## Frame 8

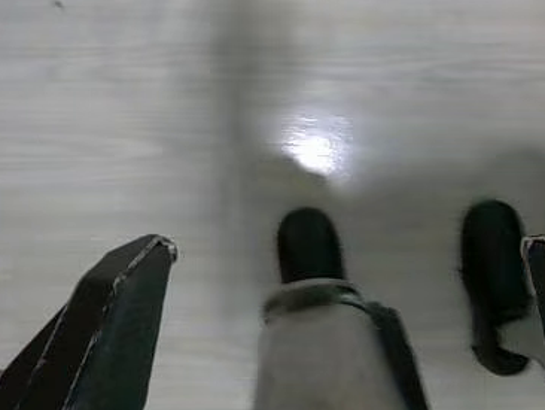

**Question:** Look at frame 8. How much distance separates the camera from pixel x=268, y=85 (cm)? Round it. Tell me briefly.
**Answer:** Looks like 66 centimetres.

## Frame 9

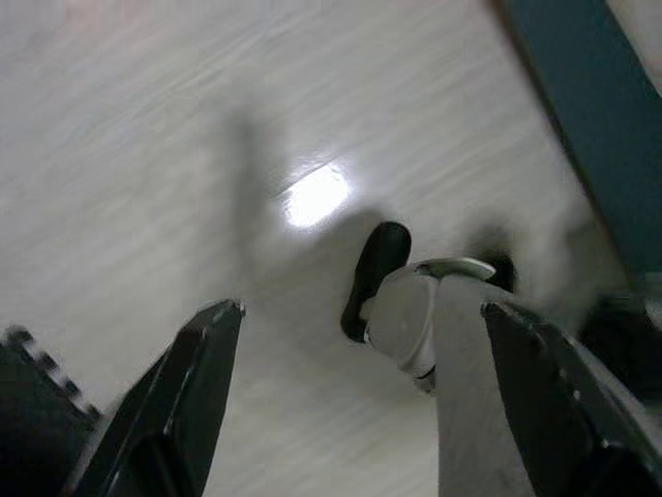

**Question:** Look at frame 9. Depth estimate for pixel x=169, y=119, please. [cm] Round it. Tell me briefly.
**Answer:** Approximately 61 centimetres.

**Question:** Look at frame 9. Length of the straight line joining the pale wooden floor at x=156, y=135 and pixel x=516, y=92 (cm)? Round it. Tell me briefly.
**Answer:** About 55 centimetres.

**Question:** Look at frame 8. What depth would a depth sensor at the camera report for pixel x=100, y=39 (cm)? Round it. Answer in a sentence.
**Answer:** It's about 66 centimetres away.

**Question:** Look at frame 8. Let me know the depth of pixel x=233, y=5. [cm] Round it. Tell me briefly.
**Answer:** Looks like 64 centimetres.

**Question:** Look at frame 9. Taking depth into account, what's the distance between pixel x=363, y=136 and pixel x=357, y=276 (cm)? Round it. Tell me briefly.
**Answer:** ~21 centimetres

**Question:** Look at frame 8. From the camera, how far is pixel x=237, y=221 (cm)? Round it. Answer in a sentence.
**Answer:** The camera is 69 centimetres from pixel x=237, y=221.

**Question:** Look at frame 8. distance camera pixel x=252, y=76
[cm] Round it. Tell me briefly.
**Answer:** Looks like 66 centimetres.

